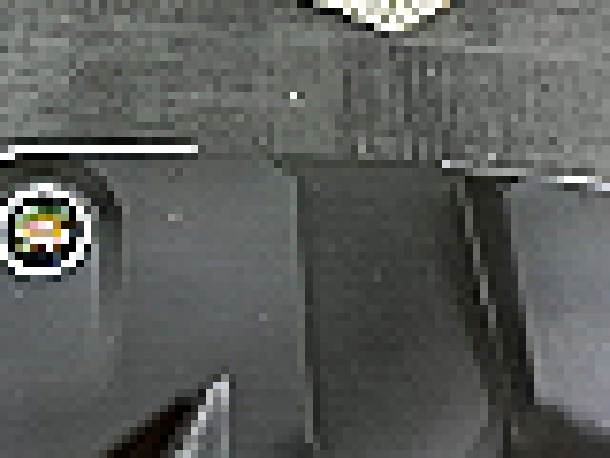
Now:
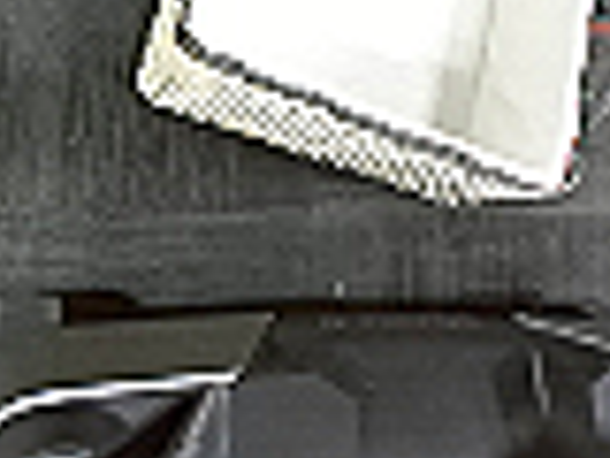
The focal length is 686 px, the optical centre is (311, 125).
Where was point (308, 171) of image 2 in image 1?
out of view
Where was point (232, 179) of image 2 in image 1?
out of view
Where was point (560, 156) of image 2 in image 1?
out of view
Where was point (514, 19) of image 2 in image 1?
out of view
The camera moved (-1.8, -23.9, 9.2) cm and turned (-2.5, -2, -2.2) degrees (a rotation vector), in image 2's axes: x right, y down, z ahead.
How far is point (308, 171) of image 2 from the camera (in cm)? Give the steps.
In image 1: out of view, so can't triangulate
Depth ≈ 72.2 cm
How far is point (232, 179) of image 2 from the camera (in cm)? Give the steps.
In image 1: out of view, so can't triangulate
Depth ≈ 68.8 cm
